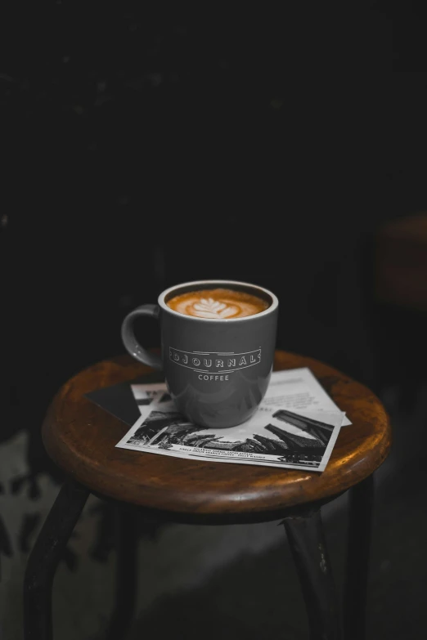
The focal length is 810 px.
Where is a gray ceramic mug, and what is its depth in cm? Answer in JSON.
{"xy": [210, 355], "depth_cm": 57.5}
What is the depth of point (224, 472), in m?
0.55
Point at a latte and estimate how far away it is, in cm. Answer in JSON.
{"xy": [217, 304], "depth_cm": 63.0}
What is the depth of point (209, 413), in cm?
59.0
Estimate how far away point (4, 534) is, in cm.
76.7
